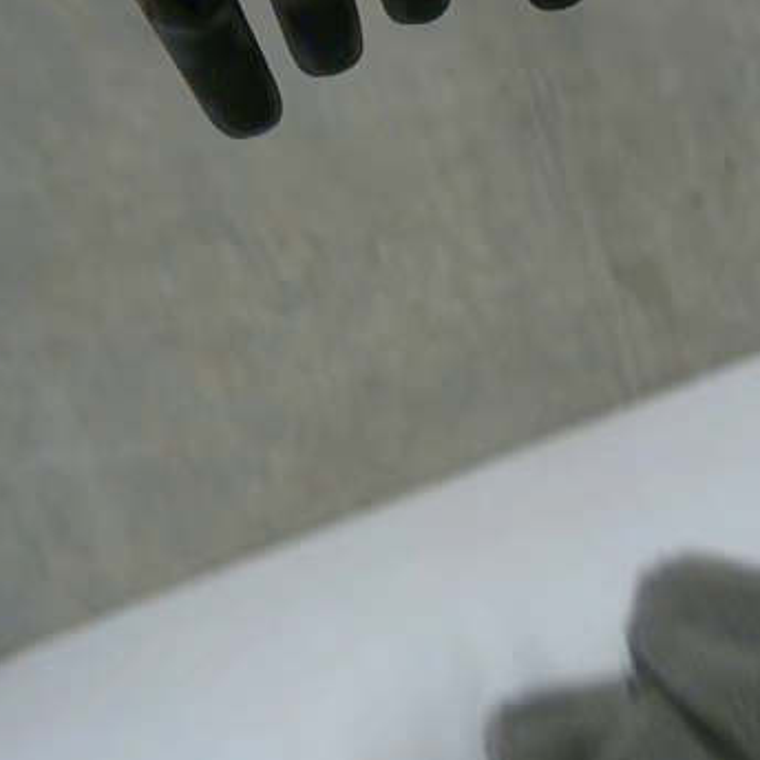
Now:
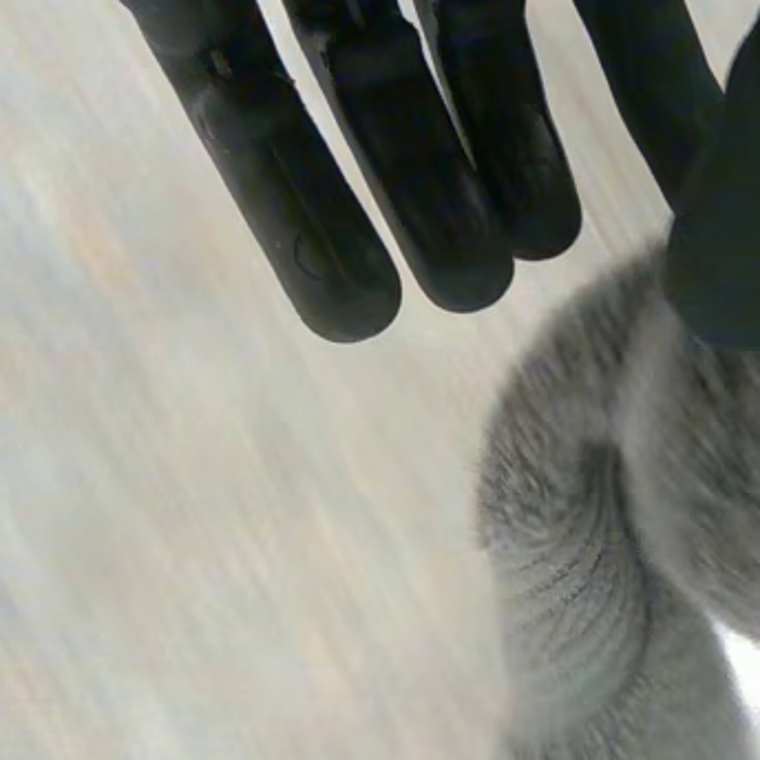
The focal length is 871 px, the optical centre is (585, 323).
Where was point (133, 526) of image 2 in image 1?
[57, 221]
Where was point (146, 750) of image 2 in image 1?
[46, 408]
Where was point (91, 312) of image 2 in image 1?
[40, 20]
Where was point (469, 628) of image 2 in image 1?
[338, 370]
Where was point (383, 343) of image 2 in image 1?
[305, 110]
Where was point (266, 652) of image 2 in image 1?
[159, 352]
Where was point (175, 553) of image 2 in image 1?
[91, 252]
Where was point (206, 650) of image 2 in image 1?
[108, 339]
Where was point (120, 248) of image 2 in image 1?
out of view
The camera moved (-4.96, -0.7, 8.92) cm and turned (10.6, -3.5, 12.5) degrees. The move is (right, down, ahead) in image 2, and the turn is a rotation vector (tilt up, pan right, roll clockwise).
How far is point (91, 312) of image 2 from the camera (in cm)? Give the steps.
Same point in image 1: (40, 20)
Lens distortion: small
With the camera's turn undone = (40, 20) rotated by (-10.6, 3.5, -12.5) degrees = (96, 307)
Shift in x = 96 - 91 = 5 px, too small to triangulate
Depth by eye ≈ 53.1 cm
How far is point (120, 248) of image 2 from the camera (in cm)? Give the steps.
Same point in image 1: out of view, so can't triangulate
Depth by eye ≈ 53.6 cm
